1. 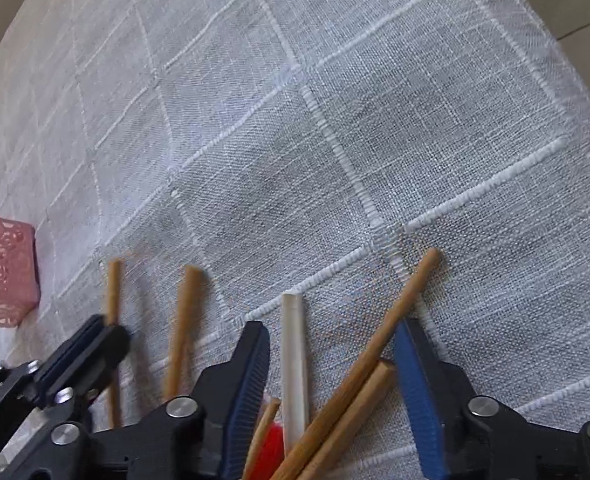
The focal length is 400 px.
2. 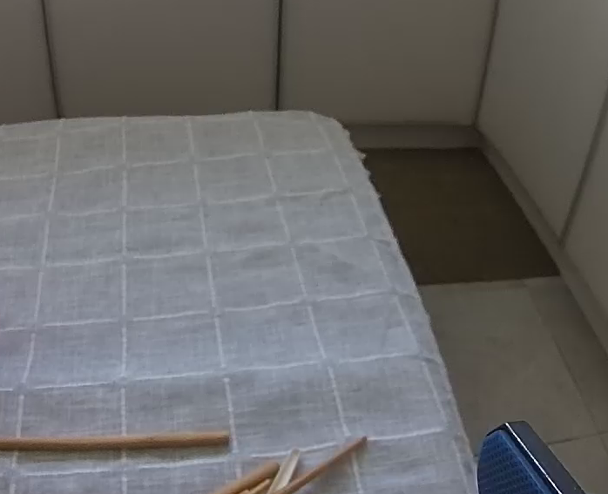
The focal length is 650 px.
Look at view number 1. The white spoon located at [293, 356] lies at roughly 5.5 inches from the camera.
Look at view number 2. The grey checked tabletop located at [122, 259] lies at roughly 20.6 inches from the camera.
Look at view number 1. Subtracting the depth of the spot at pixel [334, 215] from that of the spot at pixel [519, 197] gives -1.2 inches.
